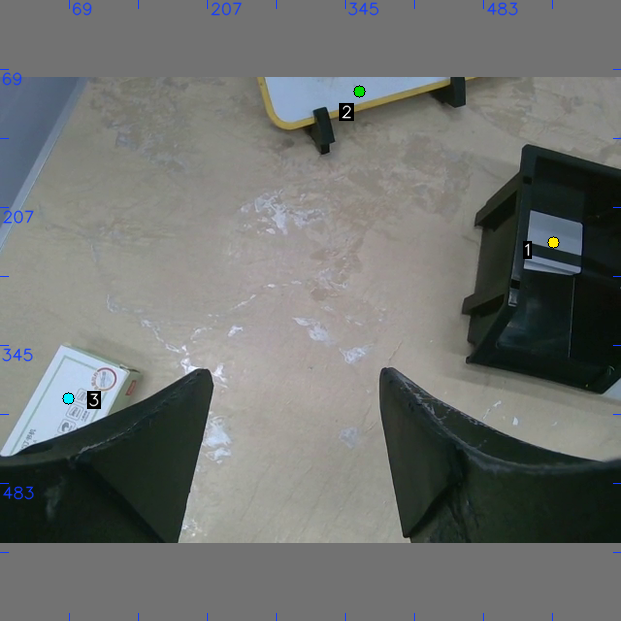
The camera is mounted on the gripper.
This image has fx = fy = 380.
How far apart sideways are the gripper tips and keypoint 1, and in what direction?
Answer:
242 mm right.
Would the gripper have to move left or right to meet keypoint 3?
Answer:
Left.
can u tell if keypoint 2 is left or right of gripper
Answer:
Right.
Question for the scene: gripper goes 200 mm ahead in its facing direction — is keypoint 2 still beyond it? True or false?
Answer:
True.
